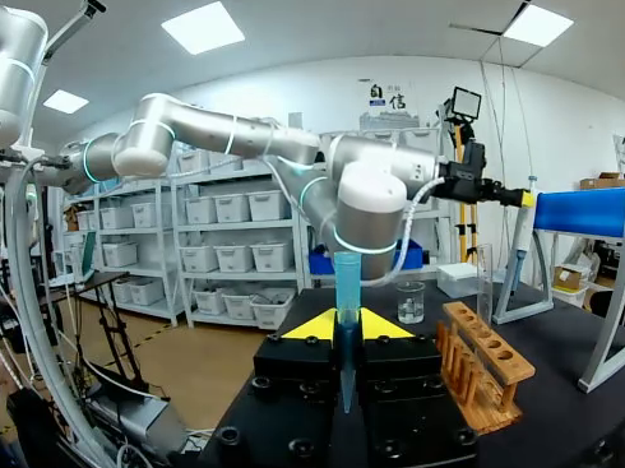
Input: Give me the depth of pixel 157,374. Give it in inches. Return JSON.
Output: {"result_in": 57.5}
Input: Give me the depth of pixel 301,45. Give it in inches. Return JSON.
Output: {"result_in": 85.5}
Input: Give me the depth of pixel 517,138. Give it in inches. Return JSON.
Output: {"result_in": 85.2}
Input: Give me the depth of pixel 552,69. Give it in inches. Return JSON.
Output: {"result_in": 71.4}
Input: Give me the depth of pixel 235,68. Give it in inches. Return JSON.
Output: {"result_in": 98.1}
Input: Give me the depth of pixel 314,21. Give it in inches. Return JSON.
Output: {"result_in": 70.7}
